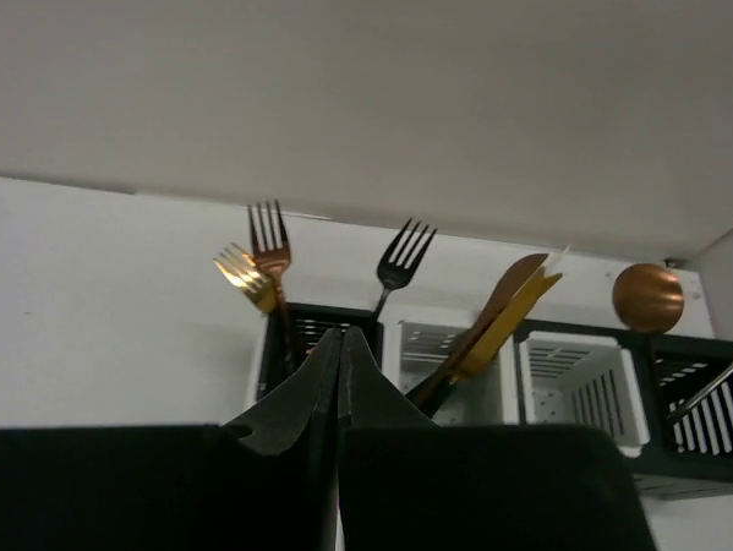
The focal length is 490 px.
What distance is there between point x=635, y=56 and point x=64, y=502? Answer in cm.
roughly 42.7 cm

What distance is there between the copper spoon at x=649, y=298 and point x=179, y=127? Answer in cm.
roughly 42.2 cm

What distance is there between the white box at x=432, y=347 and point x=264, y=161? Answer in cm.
roughly 25.1 cm

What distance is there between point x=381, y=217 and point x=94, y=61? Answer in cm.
roughly 31.0 cm

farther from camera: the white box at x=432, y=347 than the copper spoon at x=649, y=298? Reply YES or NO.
YES

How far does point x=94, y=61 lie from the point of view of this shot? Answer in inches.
roughly 15.6 in

